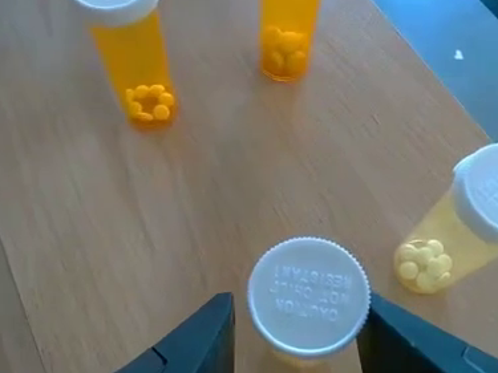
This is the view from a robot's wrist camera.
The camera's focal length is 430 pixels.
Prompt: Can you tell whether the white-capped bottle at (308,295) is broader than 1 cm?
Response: yep

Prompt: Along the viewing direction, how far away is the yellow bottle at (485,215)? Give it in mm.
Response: 100

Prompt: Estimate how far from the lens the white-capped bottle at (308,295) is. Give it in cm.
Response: 9.1

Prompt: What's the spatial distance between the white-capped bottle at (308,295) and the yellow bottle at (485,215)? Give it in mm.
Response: 47

